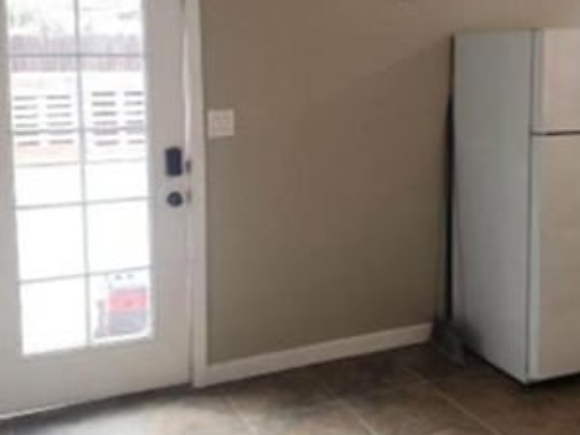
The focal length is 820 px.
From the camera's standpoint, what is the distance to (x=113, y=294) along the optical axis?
378 cm

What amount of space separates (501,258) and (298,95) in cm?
122

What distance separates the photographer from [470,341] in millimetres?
4134

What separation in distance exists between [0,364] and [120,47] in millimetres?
1417

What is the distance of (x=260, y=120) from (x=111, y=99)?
0.66 m

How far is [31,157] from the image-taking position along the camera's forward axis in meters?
3.53

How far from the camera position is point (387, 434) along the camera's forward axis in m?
3.39

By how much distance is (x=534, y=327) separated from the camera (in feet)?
11.8

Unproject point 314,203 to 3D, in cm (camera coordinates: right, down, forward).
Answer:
(12, -7, 397)

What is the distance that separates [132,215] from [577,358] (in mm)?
2104

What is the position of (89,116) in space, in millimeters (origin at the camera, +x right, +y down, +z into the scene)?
(-839, -432, 3570)

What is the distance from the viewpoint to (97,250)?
3.71m

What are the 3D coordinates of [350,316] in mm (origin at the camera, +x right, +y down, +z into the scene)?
(312, 491, 4160)

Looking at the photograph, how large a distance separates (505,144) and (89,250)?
1.90 metres

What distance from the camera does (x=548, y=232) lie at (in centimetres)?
352

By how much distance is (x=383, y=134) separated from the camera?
159 inches

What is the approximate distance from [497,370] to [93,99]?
7.33 ft

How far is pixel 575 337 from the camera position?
3654 millimetres
